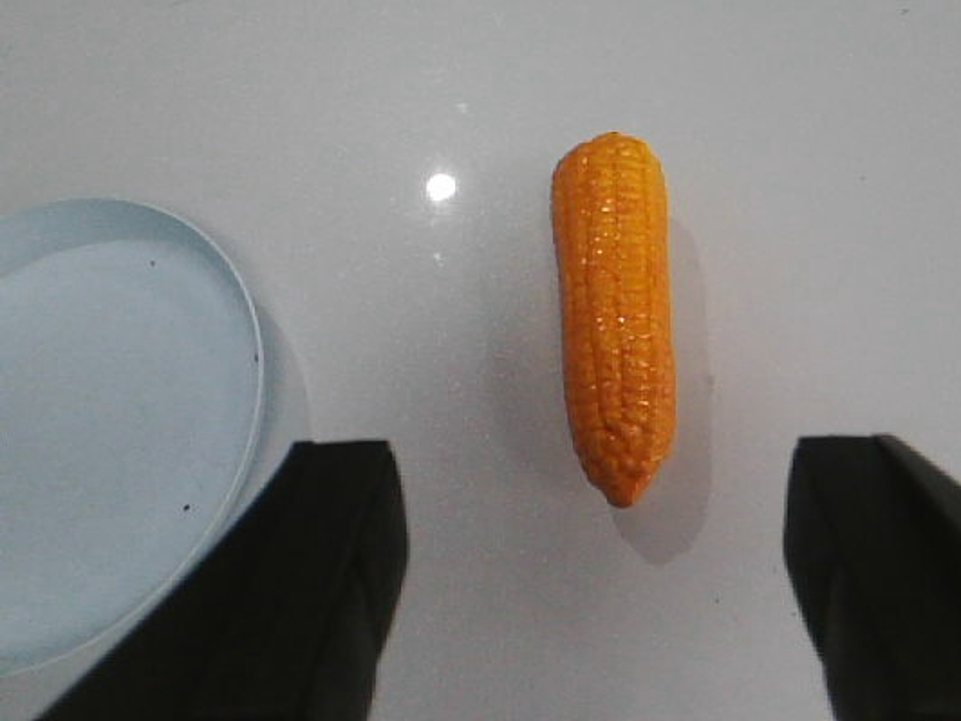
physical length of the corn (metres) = 0.135
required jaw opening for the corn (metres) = 0.039
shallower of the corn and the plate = corn
